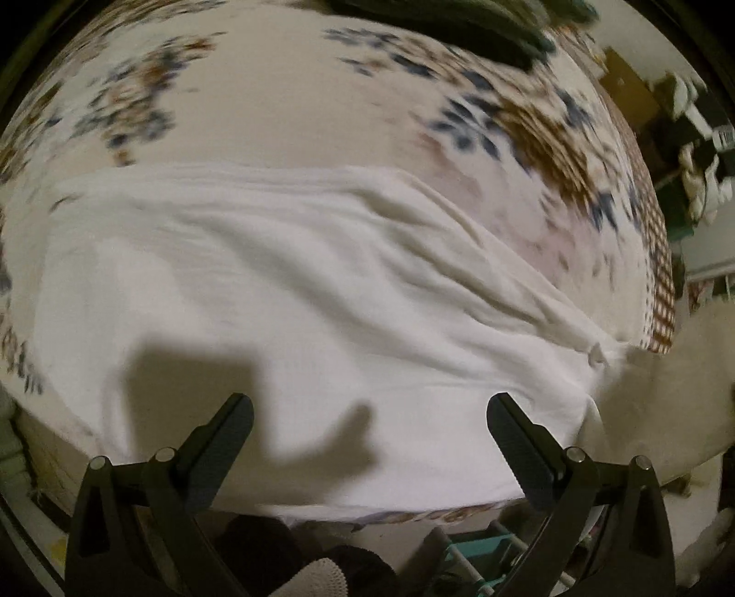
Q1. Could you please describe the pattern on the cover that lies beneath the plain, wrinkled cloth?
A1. It has a floral pattern with blue and brown flowers and leaves on a pale background.

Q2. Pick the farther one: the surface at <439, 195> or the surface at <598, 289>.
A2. The surface at <598, 289>

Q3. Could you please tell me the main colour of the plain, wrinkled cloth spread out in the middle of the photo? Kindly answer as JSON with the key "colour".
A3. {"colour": "white"}

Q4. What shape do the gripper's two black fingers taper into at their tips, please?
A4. Narrow, rounded points

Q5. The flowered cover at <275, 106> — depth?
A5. 16.4 centimeters

